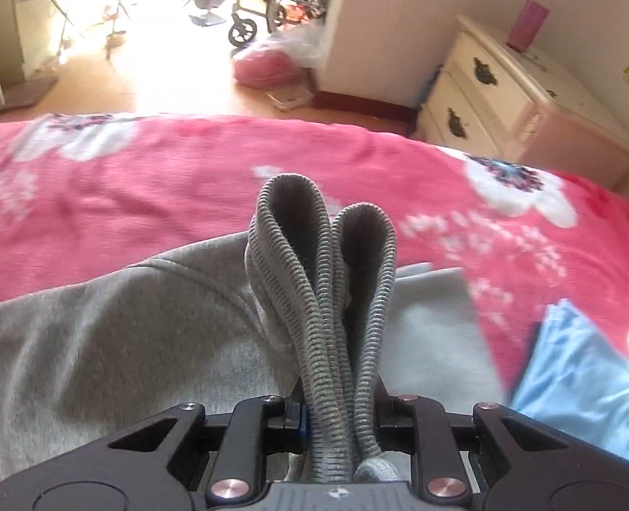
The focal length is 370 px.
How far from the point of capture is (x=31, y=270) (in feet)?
0.880

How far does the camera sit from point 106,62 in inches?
57.55

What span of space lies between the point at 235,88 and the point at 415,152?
1211mm

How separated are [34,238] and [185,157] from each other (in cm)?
18.0

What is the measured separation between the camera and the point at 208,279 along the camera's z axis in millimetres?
179

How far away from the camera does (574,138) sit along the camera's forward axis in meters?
0.637

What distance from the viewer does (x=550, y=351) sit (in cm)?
27.9

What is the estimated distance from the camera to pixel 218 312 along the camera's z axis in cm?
17.6

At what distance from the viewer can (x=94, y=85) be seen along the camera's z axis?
1.334 meters

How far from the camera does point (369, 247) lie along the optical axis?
12.1 cm

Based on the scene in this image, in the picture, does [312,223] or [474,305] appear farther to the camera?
[474,305]

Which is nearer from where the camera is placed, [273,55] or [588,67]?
[588,67]

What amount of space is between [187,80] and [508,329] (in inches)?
61.30

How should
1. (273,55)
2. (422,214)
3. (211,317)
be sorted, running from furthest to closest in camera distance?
1. (273,55)
2. (422,214)
3. (211,317)

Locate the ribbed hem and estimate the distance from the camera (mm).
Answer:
(327, 300), 105 mm

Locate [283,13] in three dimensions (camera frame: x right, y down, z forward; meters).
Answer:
(-0.164, -1.134, 1.460)

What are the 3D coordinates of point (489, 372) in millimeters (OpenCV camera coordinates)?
(146, 96, 273)

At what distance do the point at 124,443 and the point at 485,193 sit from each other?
1.497ft
